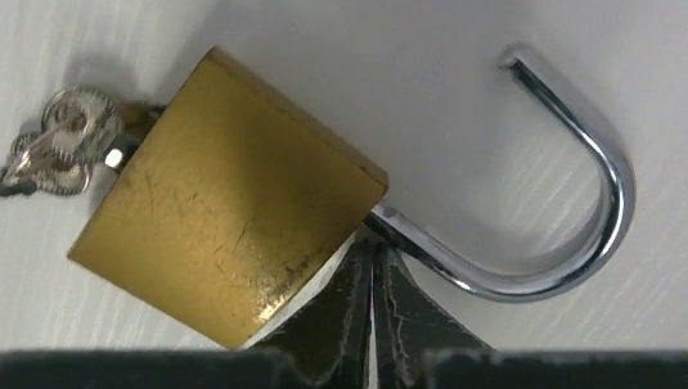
Estimate the distance that separates the small key @ (49, 155) and the brass padlock @ (221, 200). Report lengths in centimeters. A rough figure will do. Reply in plain English.
approx 5 centimetres
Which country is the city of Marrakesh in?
Morocco
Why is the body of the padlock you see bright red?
The padlock's body isn't red; it is a brassy gold colour.
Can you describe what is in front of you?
An open padlock with a gold-coloured body and a shiny silver shackle lies on a pale surface. Keys are attached at the end of the body opposite the shackle. Dark gripper fingers reach in from the bottom edge of the view.
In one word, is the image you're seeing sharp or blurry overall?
Blurry
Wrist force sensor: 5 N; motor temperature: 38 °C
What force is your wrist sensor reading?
My wrist force sensor is reading 5 N.
